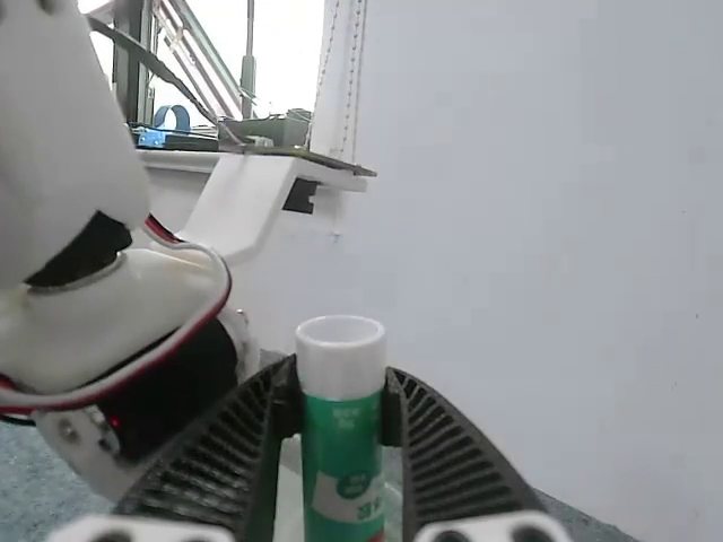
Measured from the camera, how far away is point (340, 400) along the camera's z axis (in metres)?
0.11

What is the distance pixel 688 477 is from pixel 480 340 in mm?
170

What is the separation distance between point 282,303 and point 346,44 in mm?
301

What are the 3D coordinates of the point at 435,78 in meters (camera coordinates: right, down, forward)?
(0.073, -0.172, 0.467)

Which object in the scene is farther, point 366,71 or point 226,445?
point 366,71

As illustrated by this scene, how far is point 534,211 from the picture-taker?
0.40 meters

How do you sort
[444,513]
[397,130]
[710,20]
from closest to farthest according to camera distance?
[444,513] → [710,20] → [397,130]

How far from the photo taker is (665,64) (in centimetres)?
34.2

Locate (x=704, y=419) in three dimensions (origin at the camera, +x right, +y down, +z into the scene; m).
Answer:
(0.222, 0.097, 0.327)

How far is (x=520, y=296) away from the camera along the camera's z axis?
0.41 meters

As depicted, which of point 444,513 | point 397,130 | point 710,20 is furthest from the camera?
point 397,130

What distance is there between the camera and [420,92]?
479 millimetres

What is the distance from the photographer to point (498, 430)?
1.420 feet

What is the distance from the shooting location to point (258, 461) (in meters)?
0.09

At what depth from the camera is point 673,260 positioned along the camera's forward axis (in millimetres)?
335

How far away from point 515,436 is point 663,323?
0.489 ft

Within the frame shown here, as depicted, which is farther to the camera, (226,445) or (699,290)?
(699,290)

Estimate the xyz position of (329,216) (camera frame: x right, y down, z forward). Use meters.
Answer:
(-0.029, -0.057, 0.563)

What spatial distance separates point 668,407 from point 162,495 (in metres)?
0.36

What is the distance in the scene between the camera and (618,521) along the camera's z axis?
0.37m

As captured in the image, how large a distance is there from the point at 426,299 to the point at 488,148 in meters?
0.15

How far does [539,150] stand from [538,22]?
4.02 inches

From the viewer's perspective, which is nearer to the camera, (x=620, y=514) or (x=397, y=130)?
(x=620, y=514)
